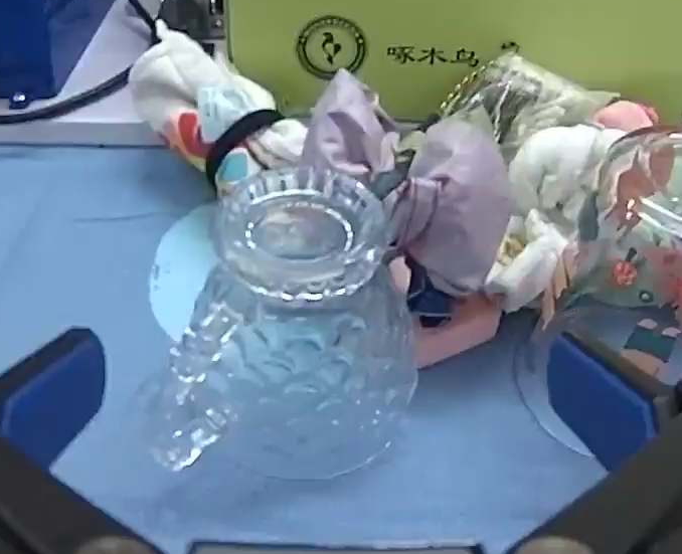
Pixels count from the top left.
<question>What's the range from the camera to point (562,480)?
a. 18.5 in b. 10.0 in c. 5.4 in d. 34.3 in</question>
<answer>b.</answer>
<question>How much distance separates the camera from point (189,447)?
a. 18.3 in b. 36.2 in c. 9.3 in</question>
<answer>c.</answer>
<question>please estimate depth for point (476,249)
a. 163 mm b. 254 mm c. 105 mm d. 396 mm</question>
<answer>b.</answer>
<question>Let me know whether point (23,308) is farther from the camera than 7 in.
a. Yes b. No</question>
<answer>a.</answer>
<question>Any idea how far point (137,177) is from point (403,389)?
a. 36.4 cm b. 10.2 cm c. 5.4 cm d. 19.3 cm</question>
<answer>d.</answer>
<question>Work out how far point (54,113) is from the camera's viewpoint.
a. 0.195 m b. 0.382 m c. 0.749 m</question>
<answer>b.</answer>
